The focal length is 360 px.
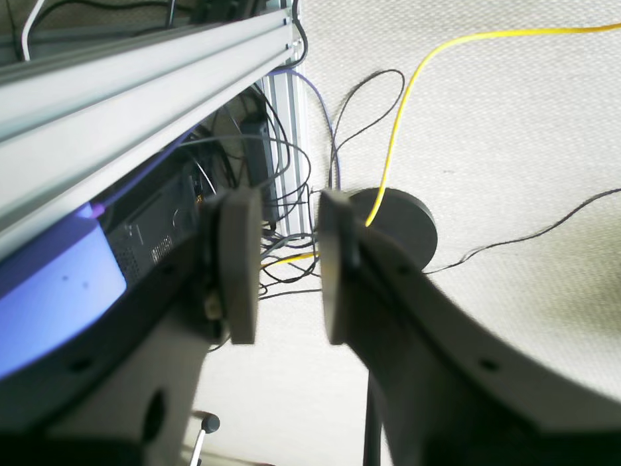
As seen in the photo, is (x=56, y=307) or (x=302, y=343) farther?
(x=302, y=343)

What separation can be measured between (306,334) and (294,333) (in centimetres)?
3.3

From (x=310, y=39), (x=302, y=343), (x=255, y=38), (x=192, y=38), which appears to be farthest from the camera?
(x=302, y=343)

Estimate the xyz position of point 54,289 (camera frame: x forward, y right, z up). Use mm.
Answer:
(137, -102, -23)

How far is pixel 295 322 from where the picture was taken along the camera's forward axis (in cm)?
94.3

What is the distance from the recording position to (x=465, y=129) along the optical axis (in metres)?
0.608

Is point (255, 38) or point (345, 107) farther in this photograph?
point (345, 107)

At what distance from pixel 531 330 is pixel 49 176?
91.0 cm

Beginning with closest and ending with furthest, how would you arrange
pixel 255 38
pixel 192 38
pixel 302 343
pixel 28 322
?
pixel 28 322 → pixel 192 38 → pixel 255 38 → pixel 302 343

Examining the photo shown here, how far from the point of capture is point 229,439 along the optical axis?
1.377 meters

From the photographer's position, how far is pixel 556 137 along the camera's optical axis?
591mm

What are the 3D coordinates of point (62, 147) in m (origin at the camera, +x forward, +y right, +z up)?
(0.157, -0.112, 0.039)

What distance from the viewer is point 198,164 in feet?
2.204

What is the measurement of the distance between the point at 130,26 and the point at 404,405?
28.62 inches

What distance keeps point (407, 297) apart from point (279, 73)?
57.1 centimetres

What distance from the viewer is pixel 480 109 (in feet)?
1.931

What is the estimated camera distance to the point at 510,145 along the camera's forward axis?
609 mm

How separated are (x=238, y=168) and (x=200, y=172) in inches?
2.84

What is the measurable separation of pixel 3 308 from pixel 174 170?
531 mm

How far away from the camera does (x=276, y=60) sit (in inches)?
18.48

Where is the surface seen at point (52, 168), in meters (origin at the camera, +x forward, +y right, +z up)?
(0.153, -0.114, 0.028)

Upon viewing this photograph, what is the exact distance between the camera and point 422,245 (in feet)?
2.345

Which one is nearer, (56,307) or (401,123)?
(56,307)
